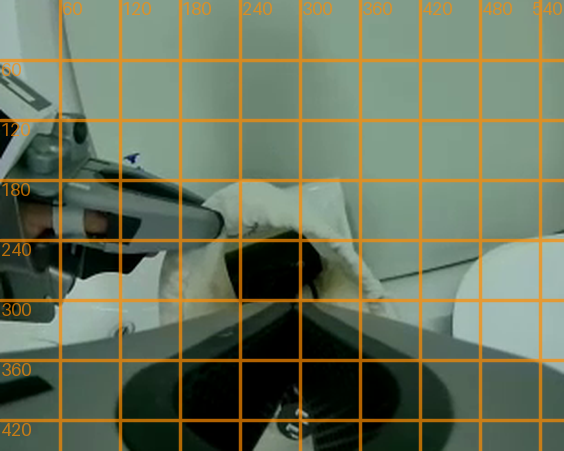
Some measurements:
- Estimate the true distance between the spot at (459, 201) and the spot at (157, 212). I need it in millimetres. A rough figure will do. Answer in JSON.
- {"estimate_mm": 756}
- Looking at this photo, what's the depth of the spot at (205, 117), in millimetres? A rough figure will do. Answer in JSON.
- {"estimate_mm": 684}
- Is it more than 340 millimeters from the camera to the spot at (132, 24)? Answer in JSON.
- {"estimate": true}
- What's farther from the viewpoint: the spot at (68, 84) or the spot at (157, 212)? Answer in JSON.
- {"estimate": "spot at (68, 84)"}
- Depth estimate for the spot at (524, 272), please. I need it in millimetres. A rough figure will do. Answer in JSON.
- {"estimate_mm": 467}
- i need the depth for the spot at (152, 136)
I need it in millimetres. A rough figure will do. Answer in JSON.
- {"estimate_mm": 737}
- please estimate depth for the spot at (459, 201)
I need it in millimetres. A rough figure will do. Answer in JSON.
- {"estimate_mm": 672}
